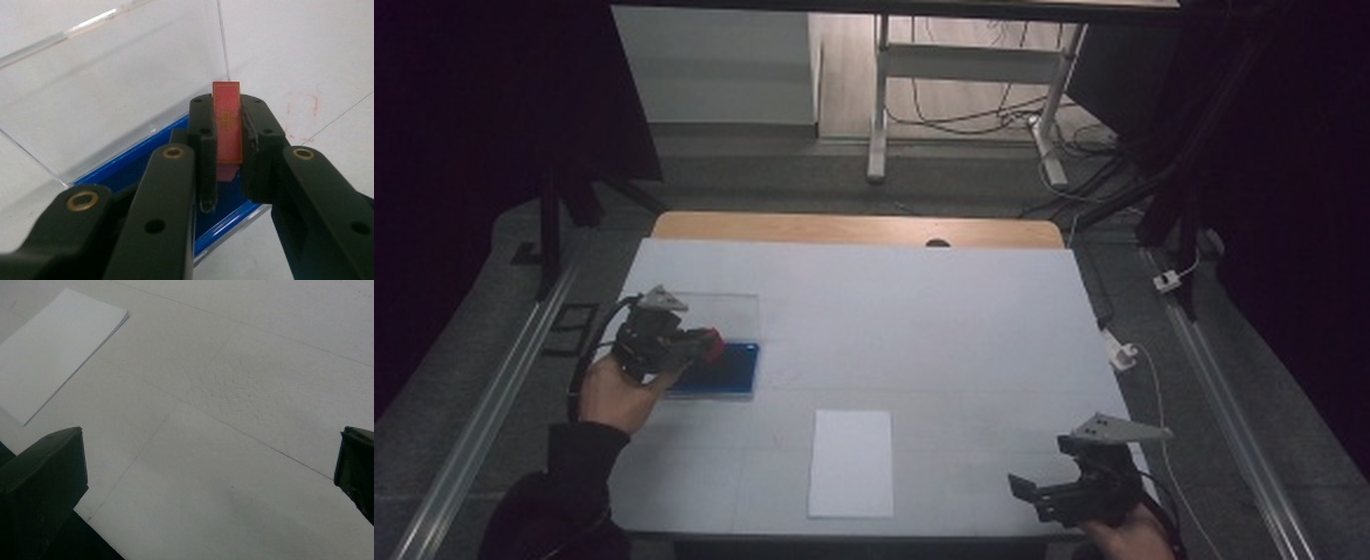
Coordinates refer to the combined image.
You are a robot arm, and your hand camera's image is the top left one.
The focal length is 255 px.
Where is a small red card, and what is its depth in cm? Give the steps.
Position in the image: (227, 123)
Edge pixels: (225, 81), (230, 180)
Span in the image = √((230 − 225)² + (180 − 81)²) = 99 px
True span ≈ 4.5 cm
Distance = focal length × true span ÷ span in the image = 255 × 4.5 ÷ 99 = 11.6 cm
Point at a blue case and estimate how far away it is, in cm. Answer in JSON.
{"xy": [134, 167], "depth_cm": 17.2}
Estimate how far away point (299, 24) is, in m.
0.246
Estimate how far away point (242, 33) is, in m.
0.239
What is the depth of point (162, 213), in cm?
5.7
